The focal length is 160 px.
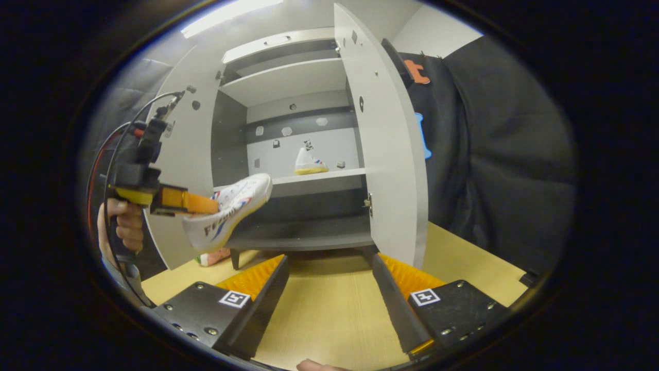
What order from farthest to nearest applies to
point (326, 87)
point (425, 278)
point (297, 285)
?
point (326, 87) → point (297, 285) → point (425, 278)

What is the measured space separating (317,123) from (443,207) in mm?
855

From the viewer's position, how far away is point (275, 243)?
416 mm

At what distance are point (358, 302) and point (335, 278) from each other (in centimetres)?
11.2

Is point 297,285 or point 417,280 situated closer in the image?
point 417,280

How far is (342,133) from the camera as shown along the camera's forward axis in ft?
1.96

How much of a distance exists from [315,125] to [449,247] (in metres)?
0.74

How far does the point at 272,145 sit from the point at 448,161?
933 millimetres

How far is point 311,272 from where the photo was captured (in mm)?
393

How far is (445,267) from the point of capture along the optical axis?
11.45 inches

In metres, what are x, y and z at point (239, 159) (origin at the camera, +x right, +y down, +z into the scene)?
(-0.375, -0.181, 0.546)

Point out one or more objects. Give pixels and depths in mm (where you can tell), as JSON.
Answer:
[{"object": "shelf", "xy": [329, 176]}, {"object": "wooden floor", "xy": [329, 308], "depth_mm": 242}]

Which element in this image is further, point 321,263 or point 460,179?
point 460,179

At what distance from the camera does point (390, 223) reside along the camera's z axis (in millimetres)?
227

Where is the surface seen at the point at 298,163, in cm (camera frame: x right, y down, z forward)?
(-7.9, -10.0, 38.6)

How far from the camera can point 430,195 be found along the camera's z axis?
0.74 m

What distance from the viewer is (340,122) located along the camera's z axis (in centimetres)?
58.5

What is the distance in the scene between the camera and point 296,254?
0.50 meters
